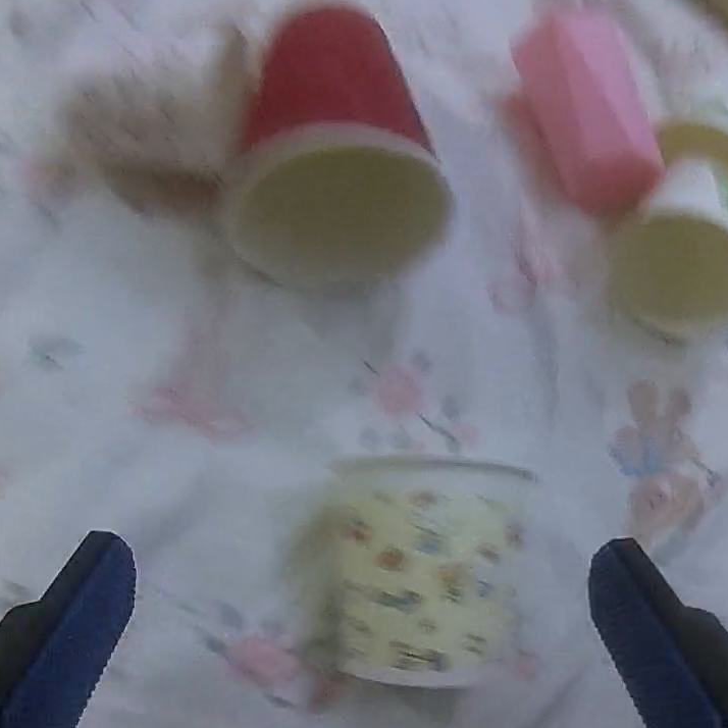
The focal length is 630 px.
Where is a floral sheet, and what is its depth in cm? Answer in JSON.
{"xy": [41, 356], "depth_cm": 23.2}
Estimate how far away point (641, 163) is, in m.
0.267
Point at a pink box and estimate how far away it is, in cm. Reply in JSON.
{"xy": [579, 84], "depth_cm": 27.5}
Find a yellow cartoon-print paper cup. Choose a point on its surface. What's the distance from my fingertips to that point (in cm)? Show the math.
Where the fingertips would meet: at (358, 536), depth ≈ 13.1 cm
Yellow cartoon-print paper cup: at (426, 535), depth ≈ 18.0 cm
Ahead = object depth − fingertip depth = 18.0 − 13.1 = 4.9 cm
Right of the fingertips ≈ 2.0 cm
Down from the fingertips ≈ 1.3 cm
Total distance = √(ahead² + right² + down²) = √(4.9² + 2.0² + 1.3²) = 5.4 cm
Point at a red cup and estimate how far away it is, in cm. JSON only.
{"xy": [335, 190], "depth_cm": 21.7}
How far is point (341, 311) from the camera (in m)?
0.266
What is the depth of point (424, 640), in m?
0.172
